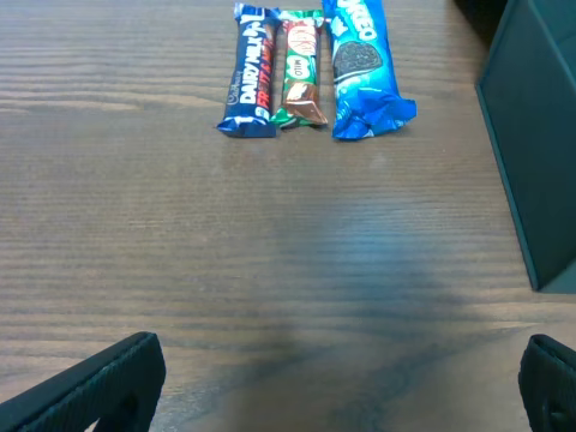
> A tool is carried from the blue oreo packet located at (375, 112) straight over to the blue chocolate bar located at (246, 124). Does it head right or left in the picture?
left
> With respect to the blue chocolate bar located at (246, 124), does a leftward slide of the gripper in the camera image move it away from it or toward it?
toward it
